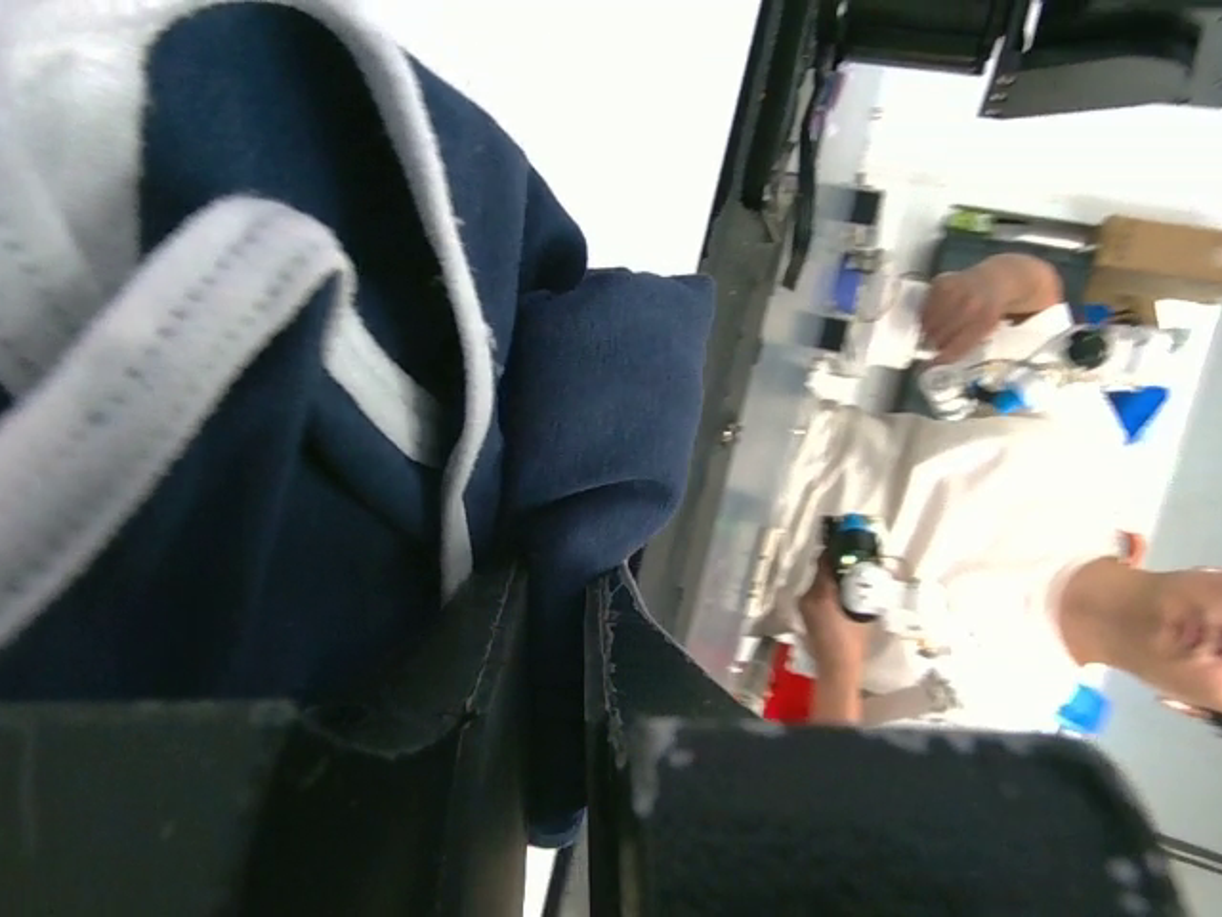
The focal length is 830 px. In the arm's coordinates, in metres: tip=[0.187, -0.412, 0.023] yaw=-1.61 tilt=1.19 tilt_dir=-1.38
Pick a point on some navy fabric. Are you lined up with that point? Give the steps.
Navy fabric: pixel (254, 593)
Going straight down, the gripper lands at: (488, 540)
Gap right in the picture ≈ -0.059 m
Gap up in the picture ≈ 0.049 m (measured parallel to the ground, though from here the point appears below the landing spot)
Picture right, in the arm's axes = (cos(yaw), sin(yaw)) = (cos(-1.61), sin(-1.61)) = (-0.039, -0.999)
Picture up, in the arm's axes = (-sin(yaw), cos(yaw)) = (0.999, -0.039)
Move = gap right * picture right + gap up * picture up = -0.059 * (-0.039, -0.999) + 0.049 * (0.999, -0.039) = (0.051, 0.057) m
Target = tip + move = (0.187, -0.412) + (0.051, 0.057) = (0.238, -0.355) m
Distance to move = sqrt(0.051^2 + 0.057^2) = 0.076 m
Lined up (within 0.02 m)? 0.076 >= 0.02, so no
